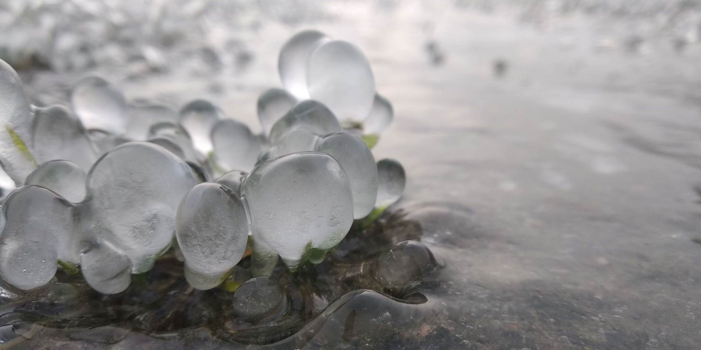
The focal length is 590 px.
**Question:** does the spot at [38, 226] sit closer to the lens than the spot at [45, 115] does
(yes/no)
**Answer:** Yes.

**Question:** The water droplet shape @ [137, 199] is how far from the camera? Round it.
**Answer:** Roughly 9 cm from the viewpoint.

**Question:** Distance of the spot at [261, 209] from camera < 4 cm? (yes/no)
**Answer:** No.

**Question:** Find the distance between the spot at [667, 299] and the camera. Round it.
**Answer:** Roughly 9 cm.

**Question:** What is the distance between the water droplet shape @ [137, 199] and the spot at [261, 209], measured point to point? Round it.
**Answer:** Approximately 2 cm.

